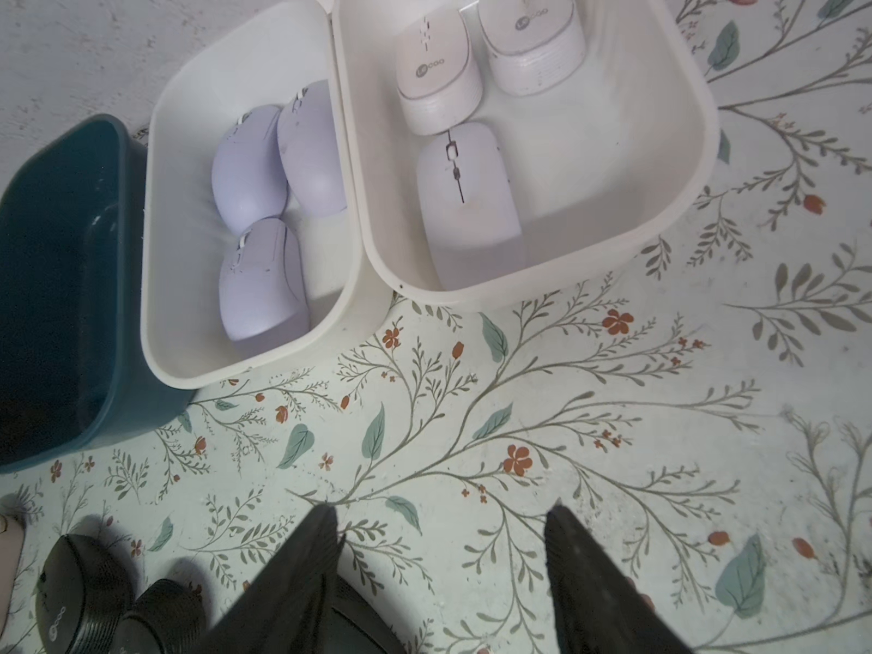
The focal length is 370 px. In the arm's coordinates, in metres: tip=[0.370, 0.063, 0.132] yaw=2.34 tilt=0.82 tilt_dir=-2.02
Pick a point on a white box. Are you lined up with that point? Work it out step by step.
White box: at (672, 211)
Spot straight below the gripper: (517, 482)
Error right in the image ≈ 0.077 m
Error up in the image ≈ 0.102 m
Image right, in the arm's axes = (cos(yaw), sin(yaw)) = (cos(2.34), sin(2.34)) = (-0.696, 0.718)
Image up, in the arm's axes = (-sin(yaw), cos(yaw)) = (-0.718, -0.696)
Move = error right * image right + error up * image up = 0.077 * (-0.696, 0.718) + 0.102 * (-0.718, -0.696) = (-0.127, -0.016) m
Goal = tip + move = (0.370, 0.063) + (-0.127, -0.016) = (0.243, 0.047) m
Distance to move = sqrt((-0.127)^2 + (-0.016)^2) = 0.128 m
Lined up (within 0.02 m)? 0.128 >= 0.02, so no
